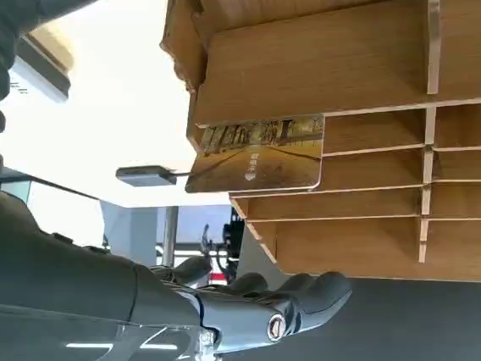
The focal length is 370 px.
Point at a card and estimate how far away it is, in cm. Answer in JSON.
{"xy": [259, 155], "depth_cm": 14.6}
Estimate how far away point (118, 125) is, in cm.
36.8
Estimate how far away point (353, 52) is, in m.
0.153
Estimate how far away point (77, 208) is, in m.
3.911
